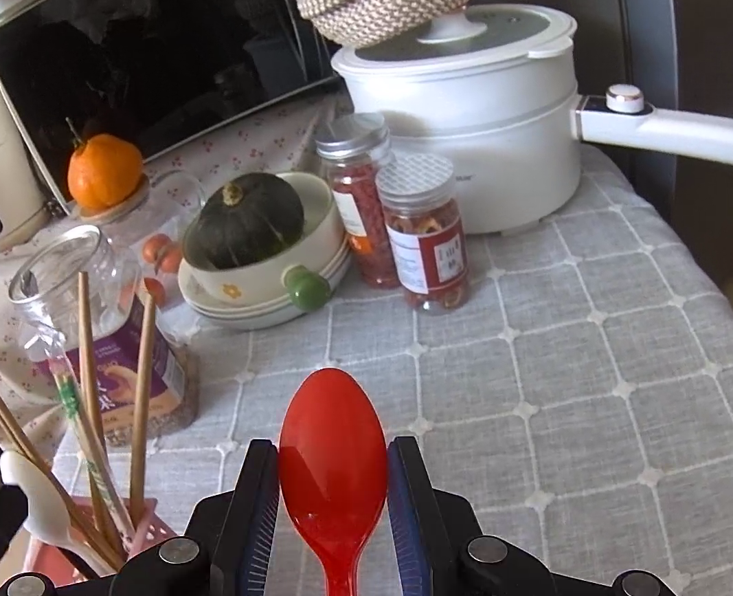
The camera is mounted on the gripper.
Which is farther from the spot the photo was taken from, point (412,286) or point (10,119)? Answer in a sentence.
Point (10,119) is the more distant one.
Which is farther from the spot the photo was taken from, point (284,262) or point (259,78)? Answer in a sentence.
Point (259,78) is the more distant one.
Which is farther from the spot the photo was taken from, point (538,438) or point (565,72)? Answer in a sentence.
Point (565,72) is the more distant one.
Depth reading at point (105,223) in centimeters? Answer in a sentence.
It's 46.3 centimetres away.
